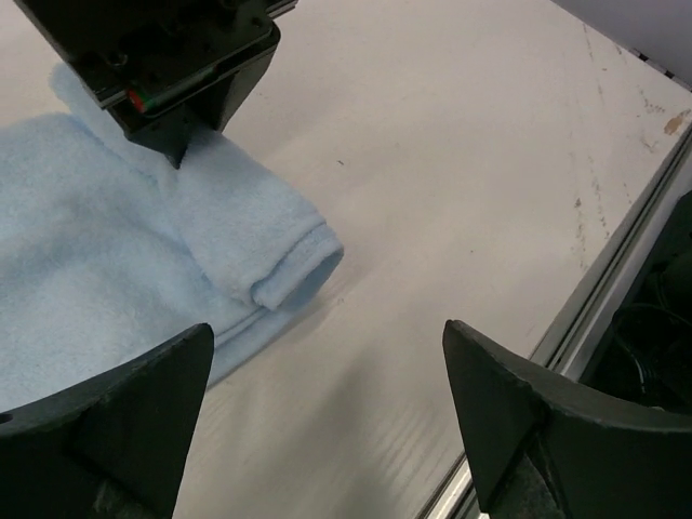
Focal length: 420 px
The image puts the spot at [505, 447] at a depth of 3.8 inches.
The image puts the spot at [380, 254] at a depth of 9.8 inches.
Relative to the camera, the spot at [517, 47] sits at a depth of 14.5 inches.
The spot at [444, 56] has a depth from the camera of 13.6 inches.
